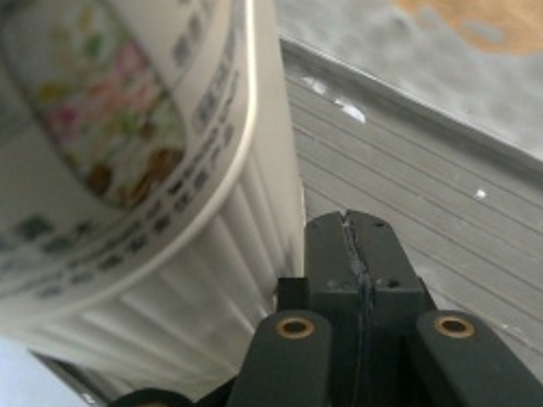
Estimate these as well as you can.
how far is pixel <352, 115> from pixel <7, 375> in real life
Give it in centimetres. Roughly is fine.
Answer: 16cm.
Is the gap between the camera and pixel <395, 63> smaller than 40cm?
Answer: Yes.
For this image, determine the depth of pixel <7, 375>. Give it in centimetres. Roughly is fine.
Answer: 17cm.
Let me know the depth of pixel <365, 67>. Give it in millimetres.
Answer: 204mm.
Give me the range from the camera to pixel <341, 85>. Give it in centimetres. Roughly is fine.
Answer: 21cm.
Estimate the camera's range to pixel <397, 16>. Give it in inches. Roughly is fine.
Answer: 7in.
